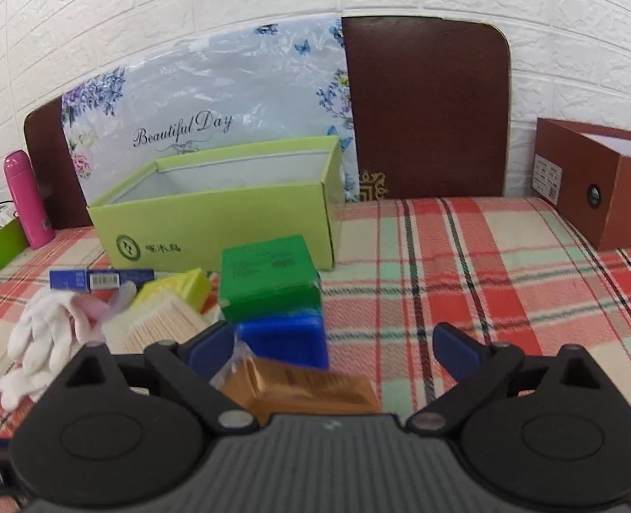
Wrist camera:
Which one is deeper in the image, the surface at 118,81 or the surface at 110,314?
=> The surface at 118,81
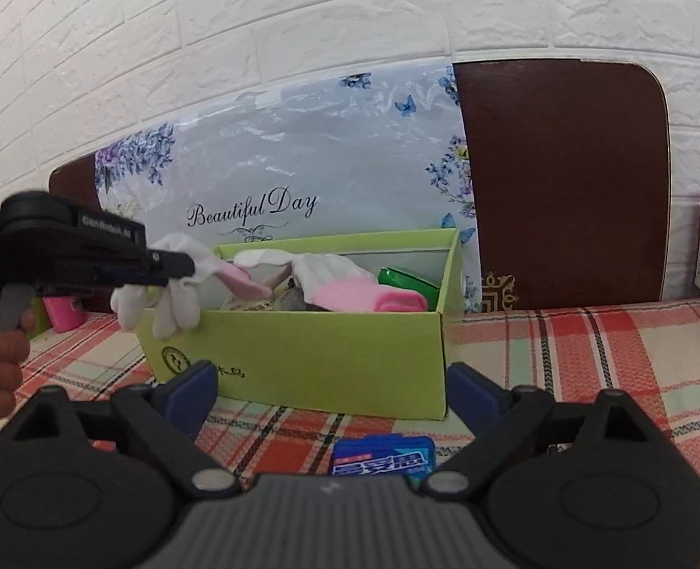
Which one is deeper in the image, the surface at 93,110 or the surface at 239,29?
=> The surface at 93,110
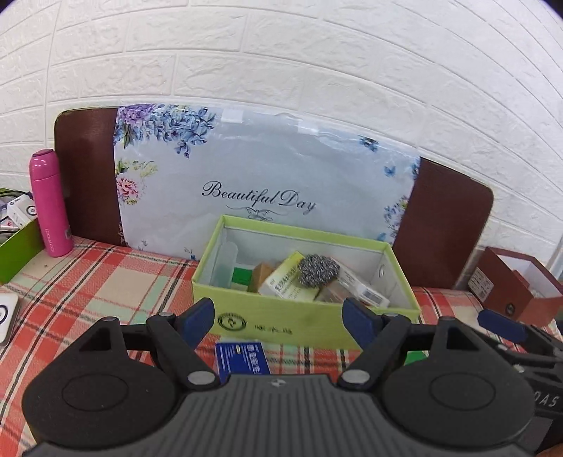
Which one is deeper in the image, the surface at 69,210 or the surface at 184,50?
=> The surface at 69,210
